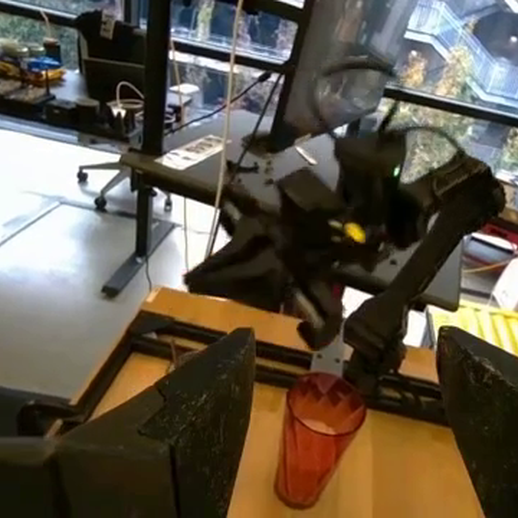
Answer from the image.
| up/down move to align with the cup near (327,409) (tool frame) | 27.9 cm down. |
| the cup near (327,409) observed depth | 52.7 cm. |
